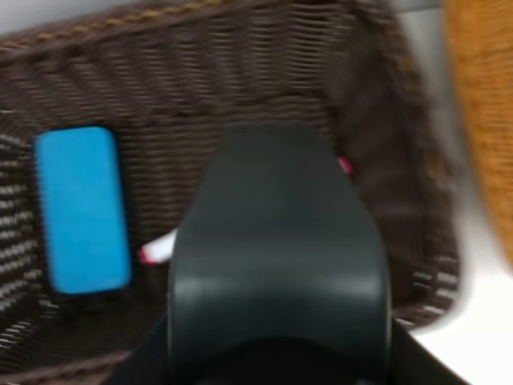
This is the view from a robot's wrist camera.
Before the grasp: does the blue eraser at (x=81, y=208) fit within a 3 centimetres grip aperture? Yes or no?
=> no
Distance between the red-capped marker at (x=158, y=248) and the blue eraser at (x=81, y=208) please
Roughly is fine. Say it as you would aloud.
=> six centimetres
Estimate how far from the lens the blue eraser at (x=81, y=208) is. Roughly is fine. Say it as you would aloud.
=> thirty-three centimetres
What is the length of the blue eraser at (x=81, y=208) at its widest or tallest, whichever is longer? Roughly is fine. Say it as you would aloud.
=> eleven centimetres
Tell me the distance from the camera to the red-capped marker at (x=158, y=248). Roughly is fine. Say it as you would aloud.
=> thirty-three centimetres
